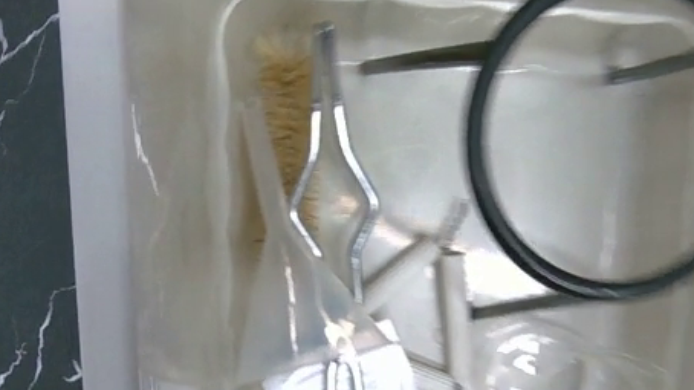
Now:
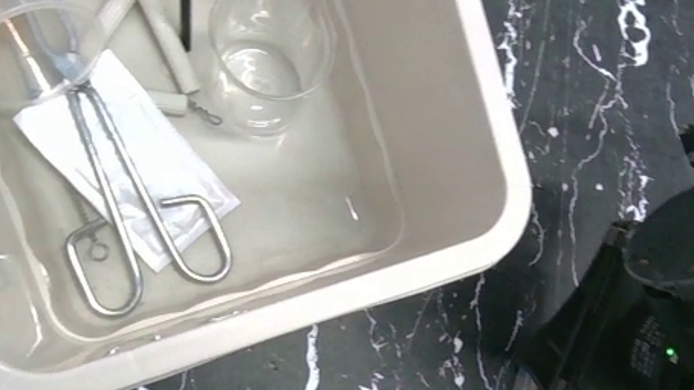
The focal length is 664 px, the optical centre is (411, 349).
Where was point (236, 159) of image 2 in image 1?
out of view
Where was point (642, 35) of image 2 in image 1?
out of view
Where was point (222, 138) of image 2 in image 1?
out of view
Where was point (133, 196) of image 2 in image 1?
out of view
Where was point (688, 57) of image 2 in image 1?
out of view
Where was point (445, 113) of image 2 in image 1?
out of view
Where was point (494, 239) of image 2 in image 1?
out of view
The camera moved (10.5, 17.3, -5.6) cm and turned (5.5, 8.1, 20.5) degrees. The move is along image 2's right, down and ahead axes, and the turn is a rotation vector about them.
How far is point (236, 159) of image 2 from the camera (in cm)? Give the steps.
Match in image 1: out of view, so can't triangulate
Depth: about 36.0 cm
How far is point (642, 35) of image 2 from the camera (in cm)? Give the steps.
Match in image 1: out of view, so can't triangulate
Depth: about 45.0 cm
